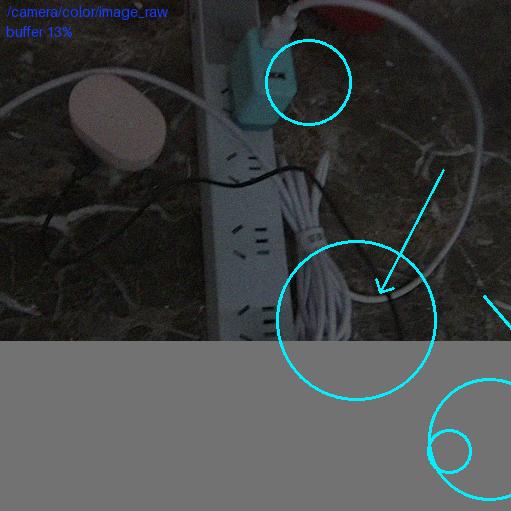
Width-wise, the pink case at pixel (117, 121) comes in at 4 cm.
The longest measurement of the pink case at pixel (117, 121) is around 6 cm.
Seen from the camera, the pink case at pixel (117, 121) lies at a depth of 26 cm.
